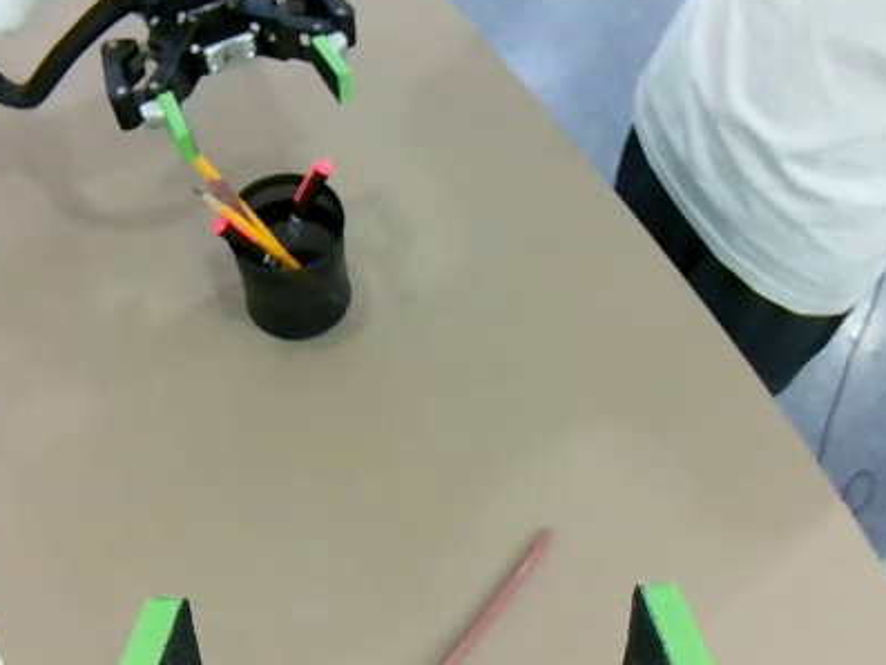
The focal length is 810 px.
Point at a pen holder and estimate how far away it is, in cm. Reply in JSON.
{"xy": [293, 304], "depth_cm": 56.8}
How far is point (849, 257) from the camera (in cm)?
69.1
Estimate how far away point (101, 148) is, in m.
0.690
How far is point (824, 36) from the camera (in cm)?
54.9
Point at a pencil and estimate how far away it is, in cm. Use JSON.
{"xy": [536, 550], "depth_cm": 53.9}
